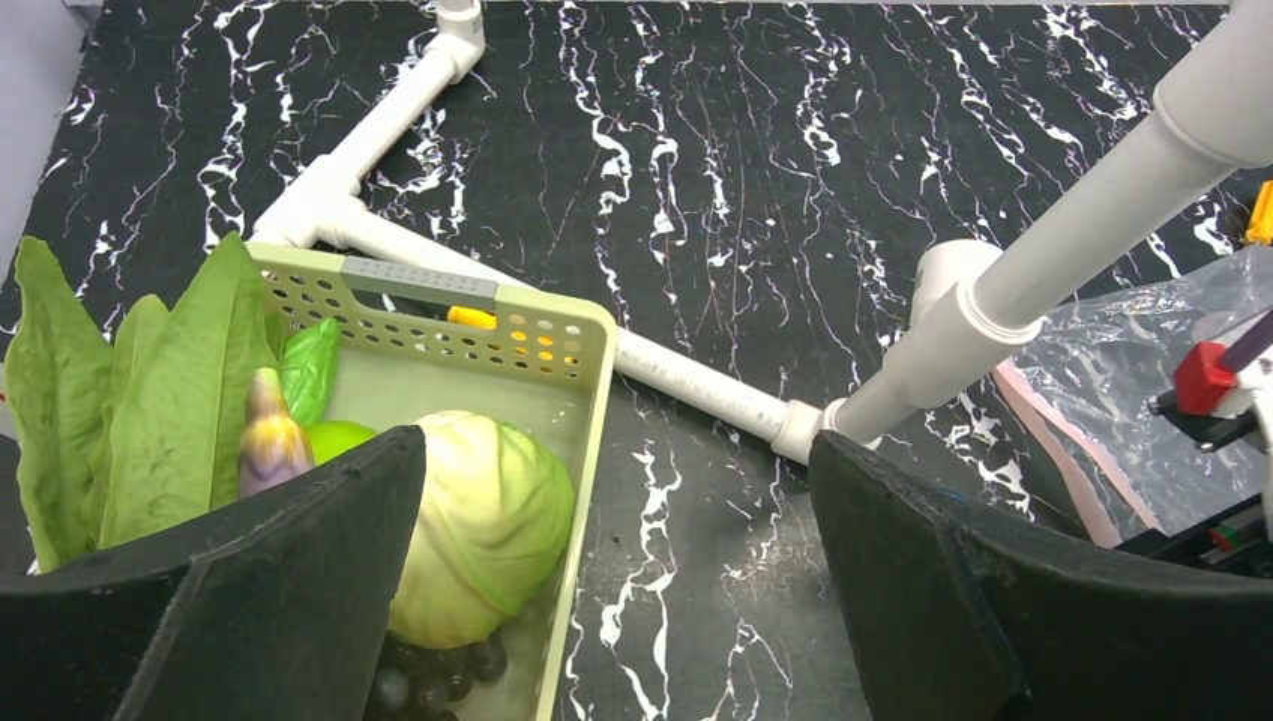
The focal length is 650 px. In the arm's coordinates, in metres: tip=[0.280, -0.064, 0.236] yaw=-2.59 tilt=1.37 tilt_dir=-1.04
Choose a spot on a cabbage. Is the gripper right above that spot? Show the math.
Cabbage: pixel (481, 526)
Spot straight below the gripper: (578, 598)
Gap right in the picture ≈ -0.039 m
Gap up in the picture ≈ 0.005 m
Picture right, in the arm's axes = (cos(yaw), sin(yaw)) = (cos(-2.59), sin(-2.59)) = (-0.852, -0.524)
Picture up, in the arm's axes = (-sin(yaw), cos(yaw)) = (0.524, -0.852)
Move = gap right · picture right + gap up · picture up = -0.039 · (-0.852, -0.524) + 0.005 · (0.524, -0.852) = (0.036, 0.016) m
New position = tip + move = (0.280, -0.064) + (0.036, 0.016) = (0.316, -0.048) m
Distance to move = √(0.036² + 0.016²) = 0.039 m
Lined up (within 0.02 m)? 0.039 ≥ 0.02, so no
